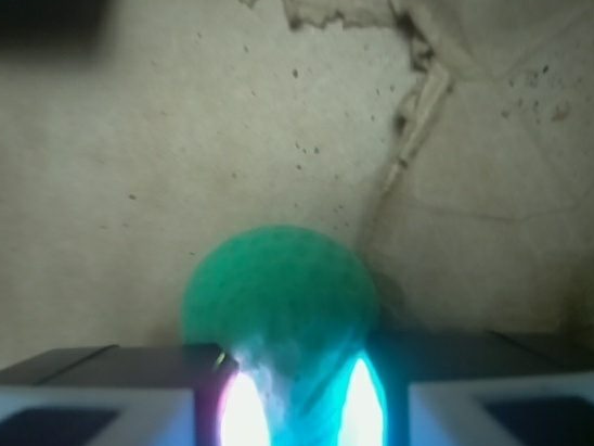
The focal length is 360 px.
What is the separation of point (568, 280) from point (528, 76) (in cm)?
4.3

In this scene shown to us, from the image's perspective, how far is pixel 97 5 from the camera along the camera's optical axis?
7.6cm

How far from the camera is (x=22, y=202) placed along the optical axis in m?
0.076

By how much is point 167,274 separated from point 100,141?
0.107 ft

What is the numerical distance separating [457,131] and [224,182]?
4.9 centimetres

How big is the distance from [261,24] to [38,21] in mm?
52

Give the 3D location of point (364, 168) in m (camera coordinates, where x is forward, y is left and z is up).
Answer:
(0.075, -0.014, 0.011)

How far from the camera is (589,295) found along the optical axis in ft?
0.241

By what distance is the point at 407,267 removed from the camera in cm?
7.5

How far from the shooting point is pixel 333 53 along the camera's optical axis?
75 millimetres

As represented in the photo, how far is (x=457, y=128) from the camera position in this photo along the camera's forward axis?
7.3cm

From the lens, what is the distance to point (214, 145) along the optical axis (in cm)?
7.6

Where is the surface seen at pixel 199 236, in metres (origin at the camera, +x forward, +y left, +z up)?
(0.077, 0.021, -0.003)

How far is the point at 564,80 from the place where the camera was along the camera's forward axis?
0.229ft

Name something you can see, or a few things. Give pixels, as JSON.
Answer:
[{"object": "green ball", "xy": [279, 290]}]
